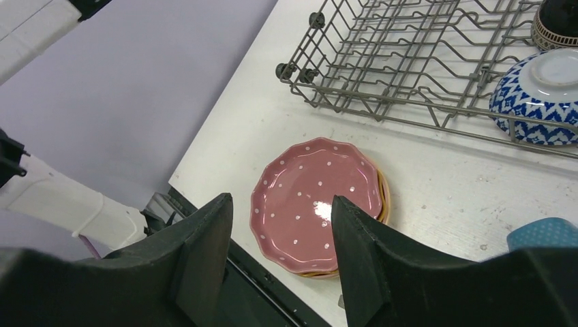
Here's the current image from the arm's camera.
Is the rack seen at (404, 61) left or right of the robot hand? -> Right
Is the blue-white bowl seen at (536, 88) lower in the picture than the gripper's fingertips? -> No
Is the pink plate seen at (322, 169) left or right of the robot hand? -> Right
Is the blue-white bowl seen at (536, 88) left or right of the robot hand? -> Right
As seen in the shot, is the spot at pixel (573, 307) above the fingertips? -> No
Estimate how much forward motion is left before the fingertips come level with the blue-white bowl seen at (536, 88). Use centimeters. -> 17.0 centimeters
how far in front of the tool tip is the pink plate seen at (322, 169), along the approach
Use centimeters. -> 19.4 centimeters
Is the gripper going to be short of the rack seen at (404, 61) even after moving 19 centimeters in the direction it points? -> Yes
